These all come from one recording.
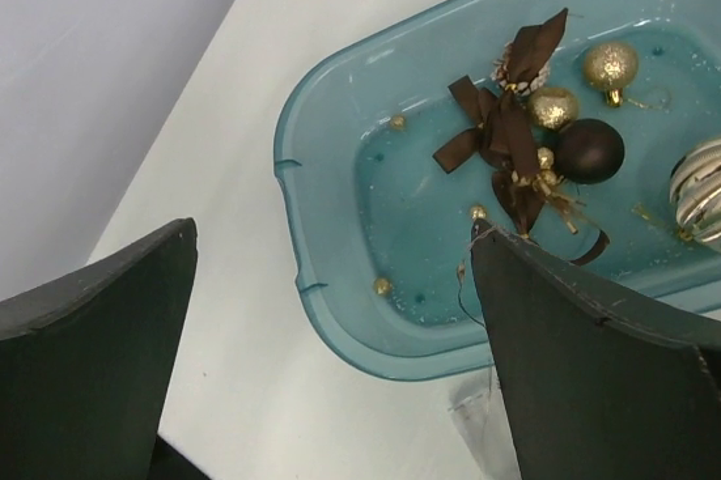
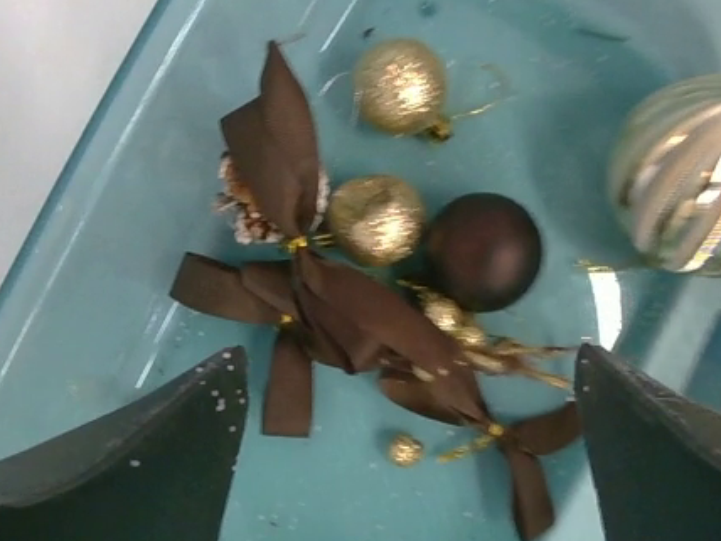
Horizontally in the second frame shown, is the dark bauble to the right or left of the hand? right
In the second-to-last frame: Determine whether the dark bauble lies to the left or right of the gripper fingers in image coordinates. right
